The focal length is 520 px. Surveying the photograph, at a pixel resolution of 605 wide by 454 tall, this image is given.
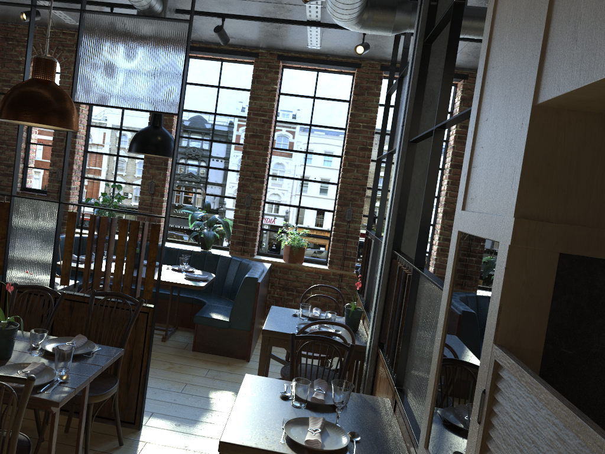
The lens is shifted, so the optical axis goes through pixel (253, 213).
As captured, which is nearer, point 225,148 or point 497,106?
point 497,106

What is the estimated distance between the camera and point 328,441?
210cm

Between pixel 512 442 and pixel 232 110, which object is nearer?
pixel 512 442

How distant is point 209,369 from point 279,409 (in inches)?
97.6

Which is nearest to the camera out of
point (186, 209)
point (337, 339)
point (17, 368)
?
point (17, 368)

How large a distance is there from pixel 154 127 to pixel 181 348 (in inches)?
88.0

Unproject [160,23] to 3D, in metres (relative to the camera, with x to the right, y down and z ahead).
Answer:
(-0.59, -1.22, 3.34)

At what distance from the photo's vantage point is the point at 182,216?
673 centimetres

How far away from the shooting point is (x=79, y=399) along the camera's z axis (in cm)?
283

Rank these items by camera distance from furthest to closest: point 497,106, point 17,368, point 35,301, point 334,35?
point 334,35, point 35,301, point 17,368, point 497,106

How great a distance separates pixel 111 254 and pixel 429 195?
2051 mm

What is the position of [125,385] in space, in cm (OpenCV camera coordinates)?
(-84, 114, 345)

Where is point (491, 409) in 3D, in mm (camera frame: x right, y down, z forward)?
(596, 491, 1301)

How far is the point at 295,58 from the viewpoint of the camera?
618 centimetres

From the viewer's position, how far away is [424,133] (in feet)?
8.78

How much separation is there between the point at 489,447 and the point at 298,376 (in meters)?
2.37

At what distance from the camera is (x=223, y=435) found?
6.68 feet

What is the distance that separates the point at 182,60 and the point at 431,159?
1.72 m

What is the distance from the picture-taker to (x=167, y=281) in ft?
16.7

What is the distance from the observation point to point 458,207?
1.83 meters

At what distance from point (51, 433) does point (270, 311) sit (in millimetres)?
2090

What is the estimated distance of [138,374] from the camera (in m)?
3.43

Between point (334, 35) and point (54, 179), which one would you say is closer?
point (334, 35)
